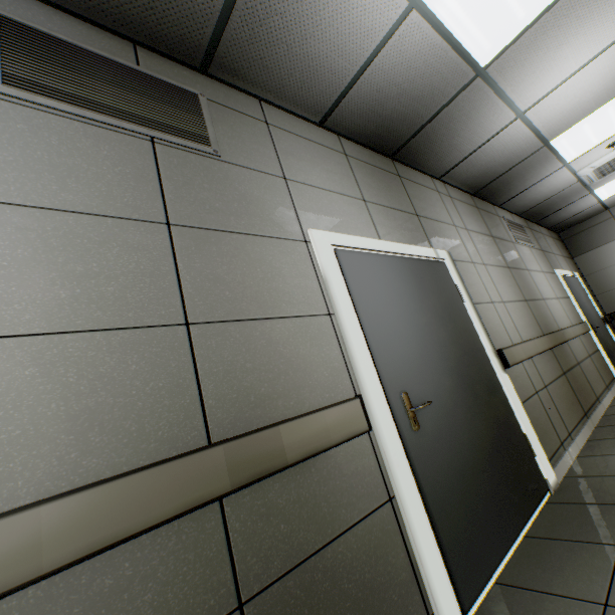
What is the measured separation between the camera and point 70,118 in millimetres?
1394

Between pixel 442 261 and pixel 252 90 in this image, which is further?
pixel 442 261

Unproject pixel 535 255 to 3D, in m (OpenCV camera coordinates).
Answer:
(3.94, -0.90, 5.48)

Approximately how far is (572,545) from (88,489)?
98.0 inches

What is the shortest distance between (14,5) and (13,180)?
3.23 feet

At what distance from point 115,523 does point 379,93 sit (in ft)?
9.97

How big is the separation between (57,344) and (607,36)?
440 cm

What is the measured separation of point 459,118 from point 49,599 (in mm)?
3999

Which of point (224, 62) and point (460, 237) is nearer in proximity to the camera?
point (224, 62)

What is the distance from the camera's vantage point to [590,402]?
4028 mm

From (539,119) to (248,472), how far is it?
4390 millimetres

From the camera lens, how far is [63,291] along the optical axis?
1.12 metres

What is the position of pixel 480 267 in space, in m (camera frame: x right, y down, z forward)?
(1.99, -0.46, 3.65)

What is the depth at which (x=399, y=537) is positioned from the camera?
1.52 meters

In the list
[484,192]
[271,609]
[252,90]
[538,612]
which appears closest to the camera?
[271,609]

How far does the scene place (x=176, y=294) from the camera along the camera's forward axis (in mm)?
1354

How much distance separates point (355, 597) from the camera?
1.29 m

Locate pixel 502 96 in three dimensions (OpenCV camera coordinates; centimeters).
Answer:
(184, -198, 297)

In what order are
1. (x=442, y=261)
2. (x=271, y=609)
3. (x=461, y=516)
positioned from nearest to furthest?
1. (x=271, y=609)
2. (x=461, y=516)
3. (x=442, y=261)

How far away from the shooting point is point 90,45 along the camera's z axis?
63.6 inches

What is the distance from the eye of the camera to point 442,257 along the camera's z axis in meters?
3.06

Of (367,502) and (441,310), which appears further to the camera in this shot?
(441,310)

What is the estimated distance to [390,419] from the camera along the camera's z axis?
1.77 meters
